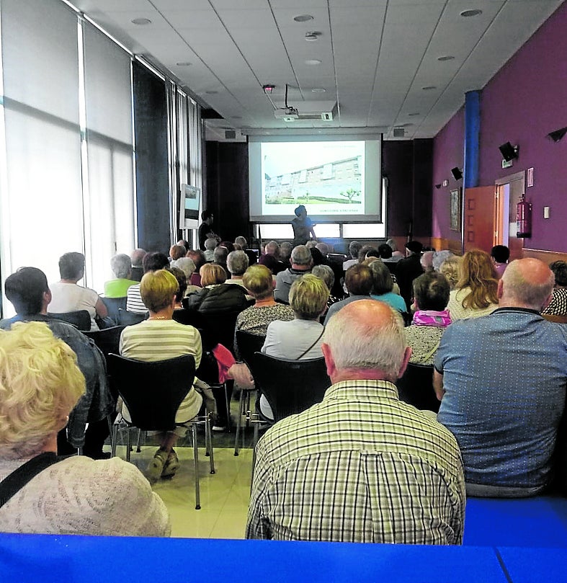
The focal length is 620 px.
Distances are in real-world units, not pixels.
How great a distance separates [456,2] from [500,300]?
4.64 meters

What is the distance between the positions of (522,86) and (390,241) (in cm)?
318

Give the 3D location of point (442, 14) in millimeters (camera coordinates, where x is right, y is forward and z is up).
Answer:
(1674, 6480, 2909)

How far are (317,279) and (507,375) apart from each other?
1356 millimetres

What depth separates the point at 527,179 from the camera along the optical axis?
752 cm

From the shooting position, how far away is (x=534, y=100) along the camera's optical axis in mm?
7230

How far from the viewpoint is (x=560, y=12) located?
625cm

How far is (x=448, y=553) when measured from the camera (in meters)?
1.13

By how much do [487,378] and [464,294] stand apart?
162 cm

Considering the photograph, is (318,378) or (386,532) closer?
(386,532)

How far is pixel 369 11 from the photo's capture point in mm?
6379

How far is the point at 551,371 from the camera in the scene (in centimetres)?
218

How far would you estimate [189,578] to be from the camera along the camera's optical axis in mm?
1077

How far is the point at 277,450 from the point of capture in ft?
4.64

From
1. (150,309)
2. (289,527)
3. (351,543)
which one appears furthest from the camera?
(150,309)

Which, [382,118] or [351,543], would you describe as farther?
[382,118]

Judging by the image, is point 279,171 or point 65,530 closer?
point 65,530

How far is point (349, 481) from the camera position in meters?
1.33

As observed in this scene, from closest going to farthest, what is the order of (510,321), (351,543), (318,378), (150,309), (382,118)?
(351,543), (510,321), (318,378), (150,309), (382,118)

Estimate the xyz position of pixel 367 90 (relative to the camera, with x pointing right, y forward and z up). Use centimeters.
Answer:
(138, 1016, 331)

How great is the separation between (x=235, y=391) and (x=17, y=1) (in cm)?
398

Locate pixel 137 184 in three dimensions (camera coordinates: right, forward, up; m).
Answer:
(-2.19, 9.23, 1.61)

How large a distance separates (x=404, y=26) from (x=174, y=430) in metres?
5.38
